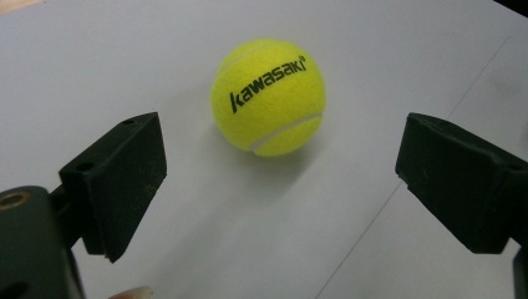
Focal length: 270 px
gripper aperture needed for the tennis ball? Roughly 5.9 centimeters.
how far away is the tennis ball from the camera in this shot Roughly 12.9 centimeters.
